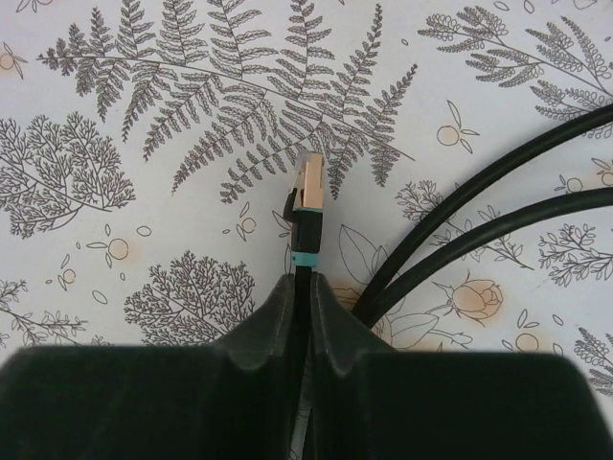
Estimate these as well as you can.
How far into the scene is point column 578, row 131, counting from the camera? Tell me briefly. About 14.1 centimeters.
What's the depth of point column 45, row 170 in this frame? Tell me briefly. About 16.1 centimeters.
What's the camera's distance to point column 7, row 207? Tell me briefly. Somewhere near 16.3 centimeters.
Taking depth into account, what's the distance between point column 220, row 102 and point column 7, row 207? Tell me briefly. Close to 10.6 centimeters.
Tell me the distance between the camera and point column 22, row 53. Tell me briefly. 16.1 centimeters.
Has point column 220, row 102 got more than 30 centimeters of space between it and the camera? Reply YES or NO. NO
